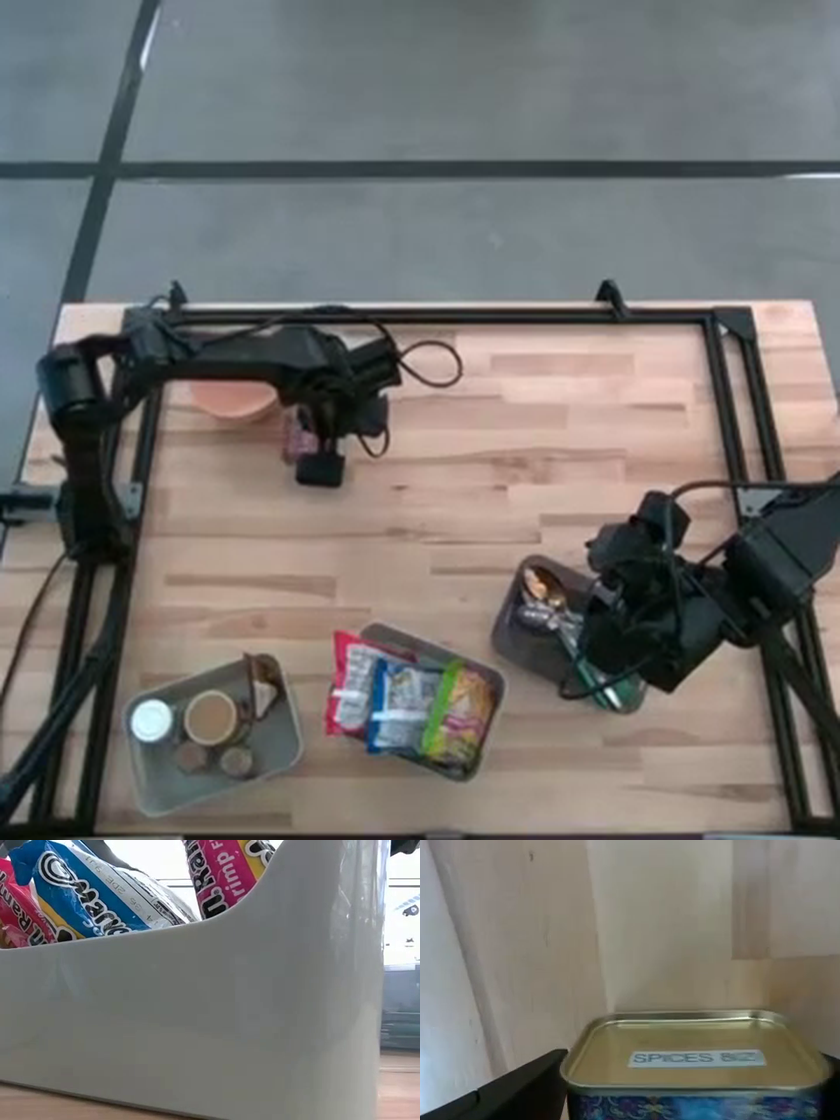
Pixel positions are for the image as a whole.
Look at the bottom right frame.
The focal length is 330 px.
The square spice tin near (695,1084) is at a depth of 82 mm.
